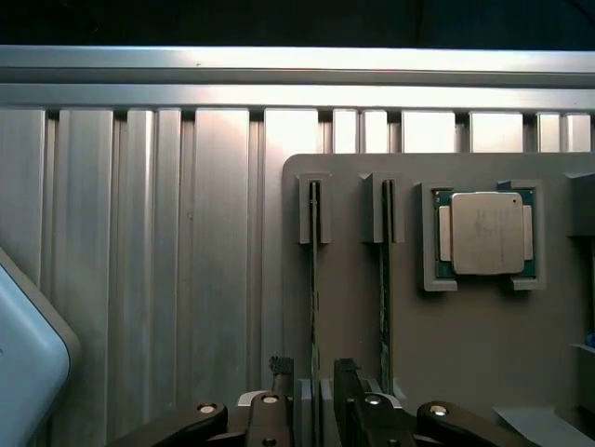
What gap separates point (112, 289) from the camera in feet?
0.69

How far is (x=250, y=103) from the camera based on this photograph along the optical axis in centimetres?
21.4

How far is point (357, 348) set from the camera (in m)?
0.20

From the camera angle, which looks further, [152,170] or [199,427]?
[152,170]

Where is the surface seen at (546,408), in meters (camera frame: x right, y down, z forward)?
(0.138, 0.099, 0.200)

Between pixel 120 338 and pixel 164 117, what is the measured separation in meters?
0.13

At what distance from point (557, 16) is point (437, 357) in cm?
133.0

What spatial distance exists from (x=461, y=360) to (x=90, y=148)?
243 millimetres

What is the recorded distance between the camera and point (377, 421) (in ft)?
0.29

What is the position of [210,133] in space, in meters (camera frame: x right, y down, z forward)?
(-0.050, -0.055, 0.214)

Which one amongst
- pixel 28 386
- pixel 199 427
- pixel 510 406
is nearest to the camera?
pixel 199 427

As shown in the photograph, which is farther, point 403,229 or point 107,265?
point 107,265

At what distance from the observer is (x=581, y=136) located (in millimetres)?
213

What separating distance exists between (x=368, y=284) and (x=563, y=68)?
0.17m

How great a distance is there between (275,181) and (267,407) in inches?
5.45

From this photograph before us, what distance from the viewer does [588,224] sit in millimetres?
192

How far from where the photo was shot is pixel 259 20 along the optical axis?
3.468ft

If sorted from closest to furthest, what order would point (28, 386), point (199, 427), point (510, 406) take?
point (199, 427) < point (28, 386) < point (510, 406)

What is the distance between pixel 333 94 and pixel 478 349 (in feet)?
0.54

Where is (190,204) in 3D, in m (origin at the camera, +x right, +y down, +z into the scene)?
(-0.062, -0.014, 0.213)

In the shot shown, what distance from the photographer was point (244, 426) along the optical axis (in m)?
0.09

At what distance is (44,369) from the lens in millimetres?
170

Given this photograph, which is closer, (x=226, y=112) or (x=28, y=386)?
(x=28, y=386)
